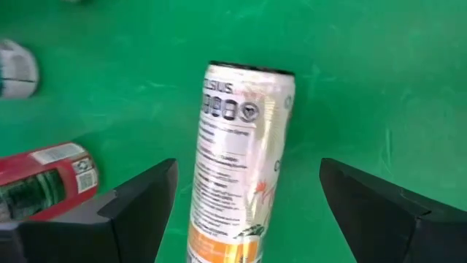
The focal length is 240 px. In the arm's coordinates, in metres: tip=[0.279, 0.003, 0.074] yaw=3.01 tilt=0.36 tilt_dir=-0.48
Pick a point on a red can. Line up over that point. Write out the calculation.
Red can: pixel (49, 175)
Where the gripper would land: (282, 133)
Offset right in the picture ≈ -0.176 m
Offset up in the picture ≈ -0.035 m
Picture right, in the arm's axes = (cos(yaw), sin(yaw)) = (cos(3.01), sin(3.01)) = (-0.991, 0.131)
Picture up, in the arm's axes = (-sin(yaw), cos(yaw)) = (-0.131, -0.991)
Move = offset right · picture right + offset up · picture up = -0.176 · (-0.991, 0.131) + (-0.035) · (-0.131, -0.991) = (0.179, 0.012) m
Target = tip + move = (0.279, 0.003) + (0.179, 0.012) = (0.458, 0.015) m
Length of the move = √(0.179² + 0.012²) = 0.179 m
Lined up to begin with (within 0.02 m)? 0.179 ≥ 0.02, so no
